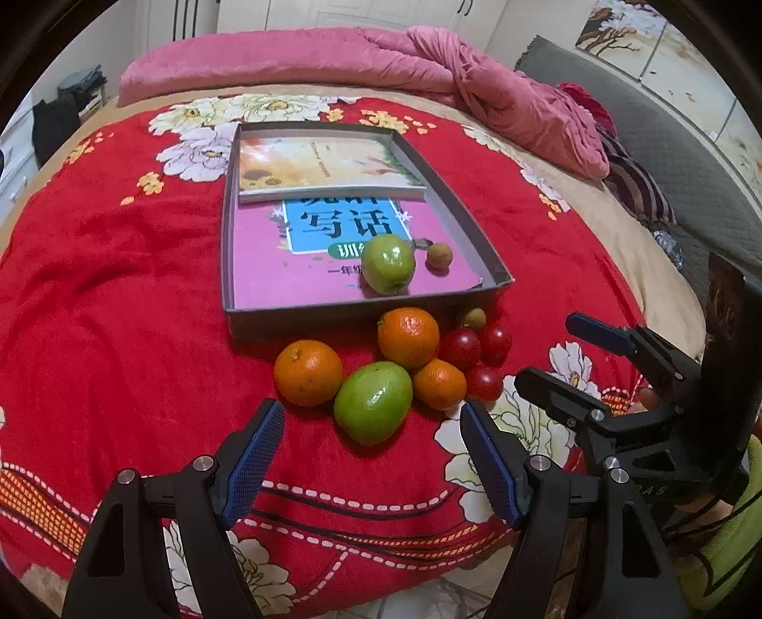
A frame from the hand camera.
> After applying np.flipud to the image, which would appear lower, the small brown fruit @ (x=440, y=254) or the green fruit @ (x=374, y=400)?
The small brown fruit.
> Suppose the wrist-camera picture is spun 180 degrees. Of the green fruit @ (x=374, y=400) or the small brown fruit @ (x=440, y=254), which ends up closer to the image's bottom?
The small brown fruit.
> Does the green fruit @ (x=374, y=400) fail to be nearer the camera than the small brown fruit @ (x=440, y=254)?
No.
